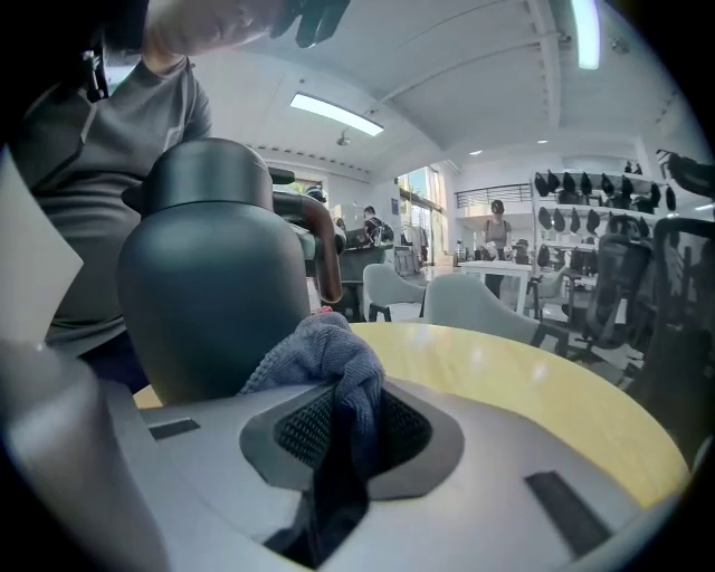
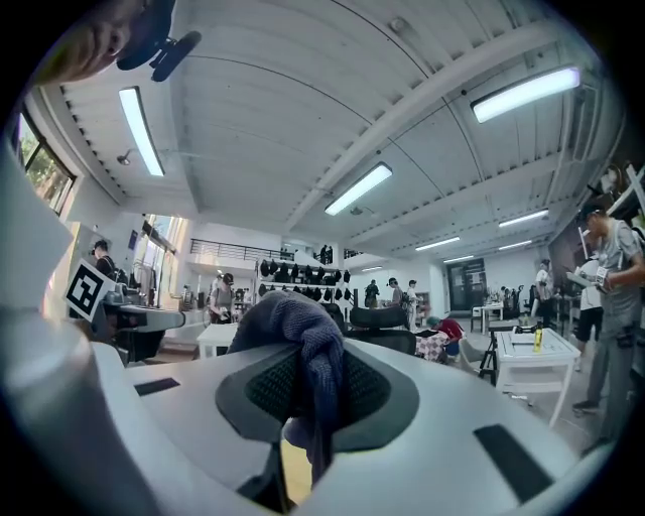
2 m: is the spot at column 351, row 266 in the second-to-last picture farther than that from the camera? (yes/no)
No.

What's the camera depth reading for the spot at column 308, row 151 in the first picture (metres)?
2.48

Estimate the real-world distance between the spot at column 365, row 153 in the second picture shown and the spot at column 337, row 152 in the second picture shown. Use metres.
0.38

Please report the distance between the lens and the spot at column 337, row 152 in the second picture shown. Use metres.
1.61

